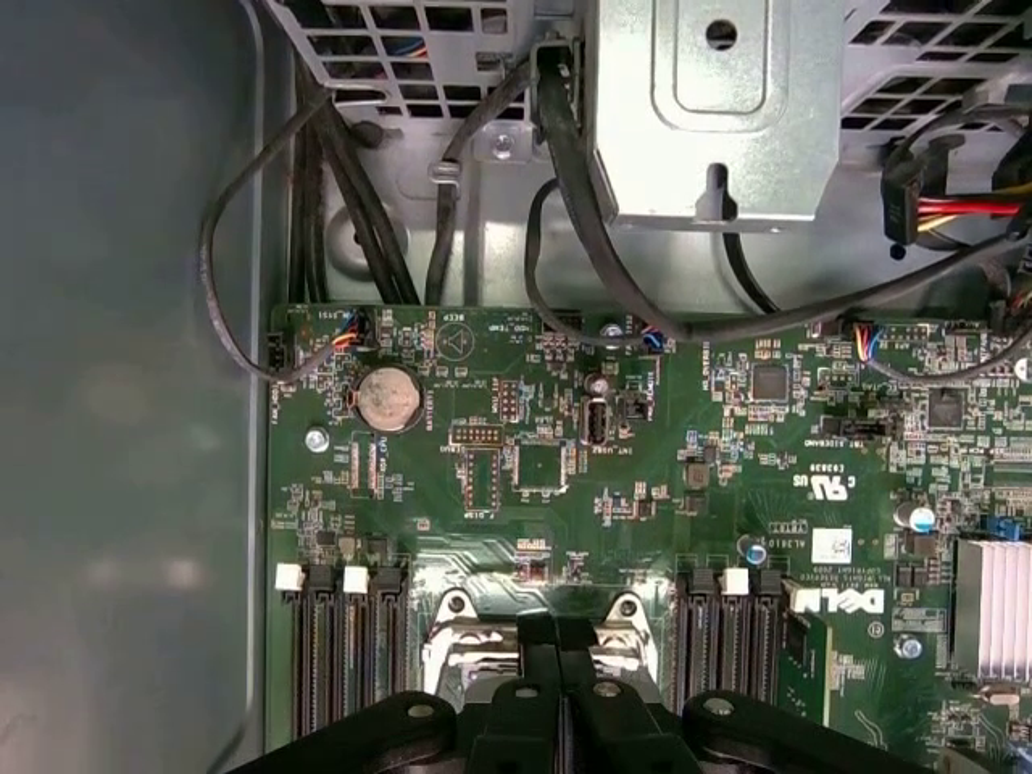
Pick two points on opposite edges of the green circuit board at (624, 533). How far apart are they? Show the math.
Physical span ≈ 22.5 cm
Edge pixels: (266, 524), (955, 542)
Span in the image = √((955 - 266)² + (542 - 524)²) = 689 px
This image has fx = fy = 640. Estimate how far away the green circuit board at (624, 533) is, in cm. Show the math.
Distance from the camera = focal length · physical span / span in the image = 640 · 22.5 / 689 = 20.9 cm
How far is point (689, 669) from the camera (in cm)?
20.5
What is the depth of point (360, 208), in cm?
21.2
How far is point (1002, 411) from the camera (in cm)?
20.6
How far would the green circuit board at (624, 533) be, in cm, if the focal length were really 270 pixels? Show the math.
Distance from the camera = focal length · physical span / span in the image = 270 · 22.5 / 689 = 8.8 cm
